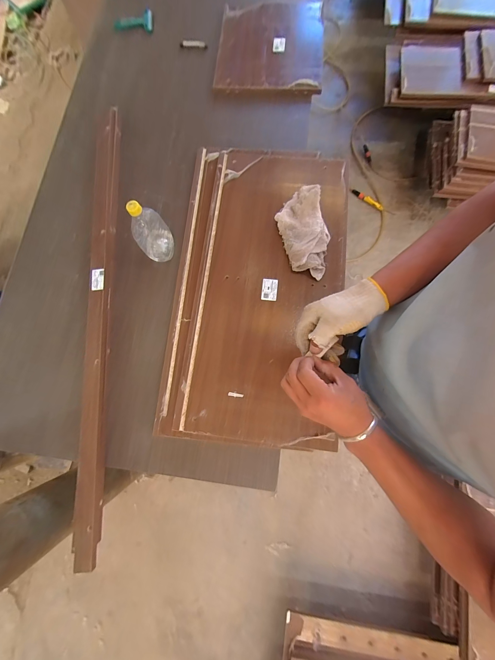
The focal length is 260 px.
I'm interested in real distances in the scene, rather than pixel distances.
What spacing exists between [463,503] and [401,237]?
139.2cm

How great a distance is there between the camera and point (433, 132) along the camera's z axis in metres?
1.315

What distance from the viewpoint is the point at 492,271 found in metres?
0.256

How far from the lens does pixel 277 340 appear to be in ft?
2.158

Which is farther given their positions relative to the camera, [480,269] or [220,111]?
[220,111]

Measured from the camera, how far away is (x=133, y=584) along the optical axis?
111.5 cm

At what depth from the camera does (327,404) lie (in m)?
0.330

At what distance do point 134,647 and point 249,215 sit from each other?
1736 millimetres

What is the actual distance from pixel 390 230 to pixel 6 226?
2.154 m

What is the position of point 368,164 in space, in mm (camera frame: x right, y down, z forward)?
(707, -967, 1503)

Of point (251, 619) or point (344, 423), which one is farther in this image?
point (251, 619)

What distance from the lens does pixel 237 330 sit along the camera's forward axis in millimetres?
662

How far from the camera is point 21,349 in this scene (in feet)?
2.333

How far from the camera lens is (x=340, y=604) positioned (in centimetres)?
107.4

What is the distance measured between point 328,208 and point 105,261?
0.644 m

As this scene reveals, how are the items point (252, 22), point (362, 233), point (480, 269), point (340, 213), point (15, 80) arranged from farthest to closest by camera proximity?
point (15, 80) → point (362, 233) → point (252, 22) → point (340, 213) → point (480, 269)

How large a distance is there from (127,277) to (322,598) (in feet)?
4.882

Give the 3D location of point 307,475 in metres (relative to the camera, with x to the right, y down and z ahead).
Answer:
(0.282, 0.683, 1.203)

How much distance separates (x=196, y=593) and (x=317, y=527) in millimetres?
596

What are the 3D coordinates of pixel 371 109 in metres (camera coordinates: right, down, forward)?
(0.770, -1.369, 1.597)

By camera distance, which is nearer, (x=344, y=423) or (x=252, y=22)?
(x=344, y=423)

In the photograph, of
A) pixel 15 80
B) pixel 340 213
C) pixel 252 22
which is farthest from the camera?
pixel 15 80

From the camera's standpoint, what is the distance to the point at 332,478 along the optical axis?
46.89 inches
